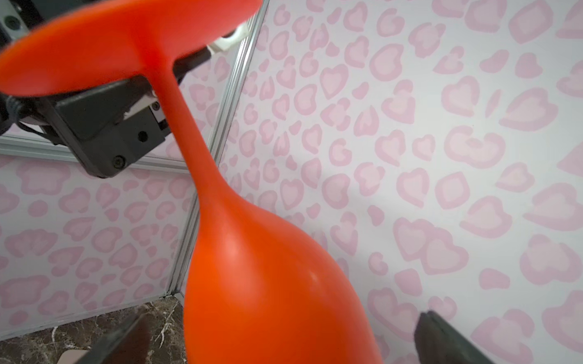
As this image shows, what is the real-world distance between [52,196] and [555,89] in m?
0.940

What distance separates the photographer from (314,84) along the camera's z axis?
65.1cm

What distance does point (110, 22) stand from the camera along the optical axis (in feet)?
0.168

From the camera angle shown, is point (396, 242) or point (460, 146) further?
point (396, 242)

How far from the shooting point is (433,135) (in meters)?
0.495

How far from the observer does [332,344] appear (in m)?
0.094

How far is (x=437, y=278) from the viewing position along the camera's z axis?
476 mm

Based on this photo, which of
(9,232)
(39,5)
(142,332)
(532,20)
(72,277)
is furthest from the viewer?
(72,277)

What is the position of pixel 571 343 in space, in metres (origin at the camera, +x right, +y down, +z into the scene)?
(0.363, 0.195, 0.378)

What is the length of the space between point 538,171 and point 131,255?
0.918 m

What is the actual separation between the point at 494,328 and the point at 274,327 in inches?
18.95

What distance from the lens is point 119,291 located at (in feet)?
2.605

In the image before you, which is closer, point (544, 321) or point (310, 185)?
point (544, 321)

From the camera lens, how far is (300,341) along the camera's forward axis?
0.295 feet

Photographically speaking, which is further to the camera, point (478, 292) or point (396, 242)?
point (396, 242)

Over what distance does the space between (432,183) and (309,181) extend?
0.254 metres

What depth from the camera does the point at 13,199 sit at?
0.545m

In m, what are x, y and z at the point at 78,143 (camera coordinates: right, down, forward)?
(-0.112, -0.019, 0.140)

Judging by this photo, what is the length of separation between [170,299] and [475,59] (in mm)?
939

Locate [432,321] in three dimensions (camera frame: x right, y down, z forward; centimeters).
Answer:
(4.7, 4.3, 9.5)

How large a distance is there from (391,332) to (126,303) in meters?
0.704

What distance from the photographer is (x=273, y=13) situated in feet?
2.422

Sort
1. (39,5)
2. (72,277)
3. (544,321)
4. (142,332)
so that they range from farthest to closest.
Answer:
(72,277) > (544,321) > (39,5) > (142,332)
